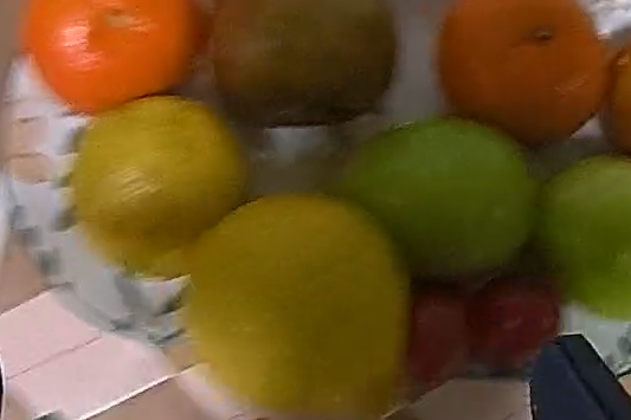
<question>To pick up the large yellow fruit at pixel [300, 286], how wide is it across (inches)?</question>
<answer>Roughly 2.3 inches.</answer>
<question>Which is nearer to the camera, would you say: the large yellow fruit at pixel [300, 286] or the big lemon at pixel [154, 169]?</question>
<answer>I'd say the large yellow fruit.</answer>
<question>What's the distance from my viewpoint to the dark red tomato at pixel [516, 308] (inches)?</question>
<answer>8.2 inches.</answer>
